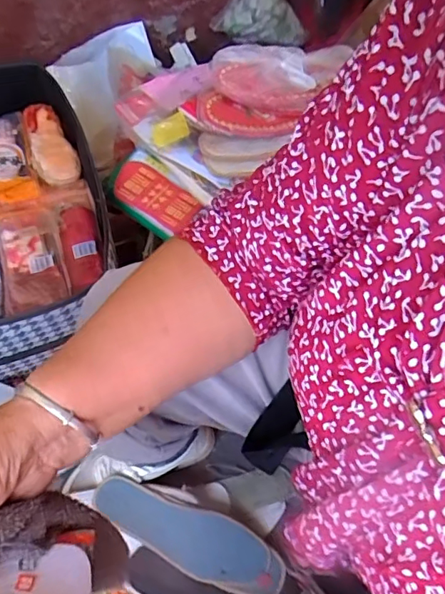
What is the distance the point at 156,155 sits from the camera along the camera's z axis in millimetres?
728

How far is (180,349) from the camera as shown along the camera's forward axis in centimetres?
34.7

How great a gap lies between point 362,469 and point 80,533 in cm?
18.4

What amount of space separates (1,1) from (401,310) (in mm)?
1060

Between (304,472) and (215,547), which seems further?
(215,547)

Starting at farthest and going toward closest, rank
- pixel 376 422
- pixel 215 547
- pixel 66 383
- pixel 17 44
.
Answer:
pixel 17 44 > pixel 215 547 > pixel 66 383 > pixel 376 422

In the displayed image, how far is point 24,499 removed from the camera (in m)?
0.313

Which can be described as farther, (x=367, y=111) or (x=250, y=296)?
(x=250, y=296)

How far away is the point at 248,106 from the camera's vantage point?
655mm

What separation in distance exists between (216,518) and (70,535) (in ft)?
1.492

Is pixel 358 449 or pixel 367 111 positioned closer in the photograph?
pixel 367 111

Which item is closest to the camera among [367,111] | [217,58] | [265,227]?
[367,111]

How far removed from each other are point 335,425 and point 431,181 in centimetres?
14.9

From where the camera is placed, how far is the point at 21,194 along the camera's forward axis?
0.763 m

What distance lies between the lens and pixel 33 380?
0.317 metres

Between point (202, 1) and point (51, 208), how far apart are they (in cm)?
83.6

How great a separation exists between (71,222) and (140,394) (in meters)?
0.462

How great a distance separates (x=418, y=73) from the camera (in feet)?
0.728

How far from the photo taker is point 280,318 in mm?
396

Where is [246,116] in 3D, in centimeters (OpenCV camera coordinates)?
(3.0, -22.9, 65.2)

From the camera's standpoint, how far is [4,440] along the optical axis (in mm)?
295

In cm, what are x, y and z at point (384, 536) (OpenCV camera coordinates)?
(8.4, 12.3, 27.4)

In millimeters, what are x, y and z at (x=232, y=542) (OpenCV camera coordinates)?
(14, 343, 737)
